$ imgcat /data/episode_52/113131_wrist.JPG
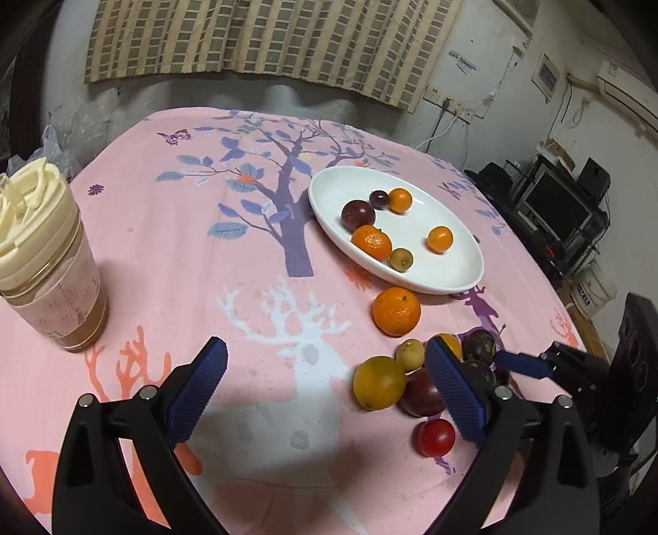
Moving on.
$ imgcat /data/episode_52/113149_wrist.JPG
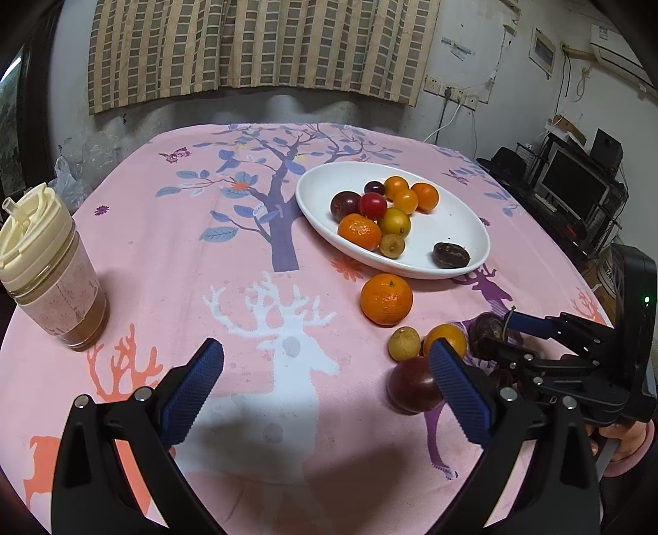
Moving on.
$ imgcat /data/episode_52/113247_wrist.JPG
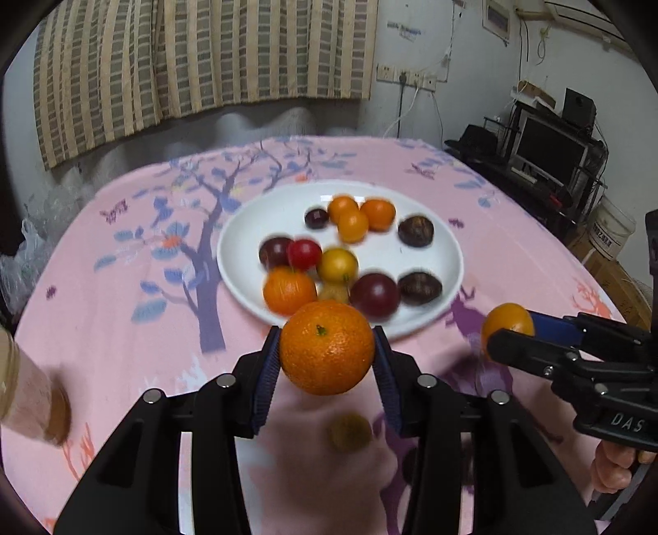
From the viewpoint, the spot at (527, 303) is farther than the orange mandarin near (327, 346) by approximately 13 centimetres.
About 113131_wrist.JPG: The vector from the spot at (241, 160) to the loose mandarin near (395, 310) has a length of 31 centimetres.
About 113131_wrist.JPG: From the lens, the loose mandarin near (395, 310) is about 21 centimetres away.
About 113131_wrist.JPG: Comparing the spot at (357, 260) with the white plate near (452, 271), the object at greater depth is the white plate near (452, 271).
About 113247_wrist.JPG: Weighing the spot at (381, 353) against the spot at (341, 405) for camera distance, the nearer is the spot at (381, 353).
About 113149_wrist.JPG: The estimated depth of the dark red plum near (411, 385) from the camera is 14 centimetres.
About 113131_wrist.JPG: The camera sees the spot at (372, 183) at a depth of 40 centimetres.
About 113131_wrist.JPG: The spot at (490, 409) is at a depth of 6 centimetres.
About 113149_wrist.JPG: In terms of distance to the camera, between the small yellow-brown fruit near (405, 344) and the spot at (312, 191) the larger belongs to the spot at (312, 191).
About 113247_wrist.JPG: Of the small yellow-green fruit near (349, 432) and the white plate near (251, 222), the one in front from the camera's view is the small yellow-green fruit.
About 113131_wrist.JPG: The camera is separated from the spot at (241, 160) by 35 centimetres.
